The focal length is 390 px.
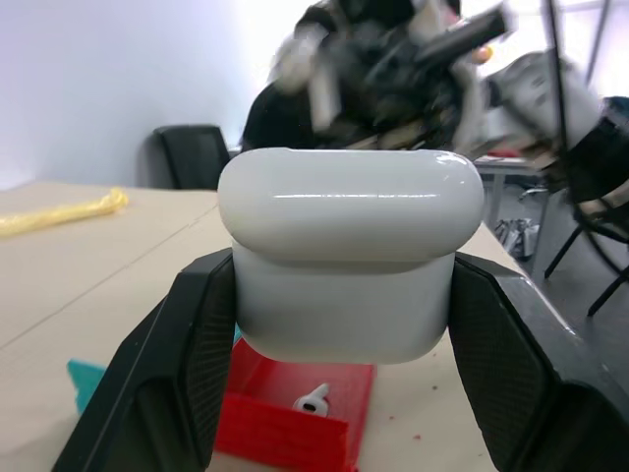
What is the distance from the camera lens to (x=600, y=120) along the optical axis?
245mm

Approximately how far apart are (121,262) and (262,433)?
1.032 ft

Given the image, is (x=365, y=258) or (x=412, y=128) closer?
(x=365, y=258)

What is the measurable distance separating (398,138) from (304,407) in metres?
0.142

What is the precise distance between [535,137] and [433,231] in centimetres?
22.2

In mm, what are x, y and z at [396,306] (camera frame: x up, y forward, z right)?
(-15, 84, 18)

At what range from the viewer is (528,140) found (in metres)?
0.252

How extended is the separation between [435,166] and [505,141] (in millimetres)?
208

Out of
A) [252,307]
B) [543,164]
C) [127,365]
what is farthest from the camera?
[543,164]

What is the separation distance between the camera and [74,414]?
0.209 metres

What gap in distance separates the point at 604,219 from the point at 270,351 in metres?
0.291

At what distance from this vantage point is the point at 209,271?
0.079 m

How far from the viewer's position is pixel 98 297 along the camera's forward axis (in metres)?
0.345

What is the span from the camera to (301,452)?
0.172m

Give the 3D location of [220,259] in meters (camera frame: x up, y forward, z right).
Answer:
(-0.005, 0.087, -0.021)

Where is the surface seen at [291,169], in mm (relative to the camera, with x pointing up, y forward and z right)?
(14, 78, -5)

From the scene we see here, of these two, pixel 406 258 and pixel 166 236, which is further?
pixel 166 236

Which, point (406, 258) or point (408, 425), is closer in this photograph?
point (406, 258)

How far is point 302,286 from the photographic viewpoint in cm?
8.4

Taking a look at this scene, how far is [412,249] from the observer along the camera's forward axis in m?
0.077

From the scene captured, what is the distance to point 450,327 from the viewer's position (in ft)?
0.297

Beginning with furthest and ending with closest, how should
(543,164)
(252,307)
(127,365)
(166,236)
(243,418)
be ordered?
(166,236) > (543,164) > (243,418) > (252,307) > (127,365)

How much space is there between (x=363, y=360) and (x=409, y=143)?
12.5cm
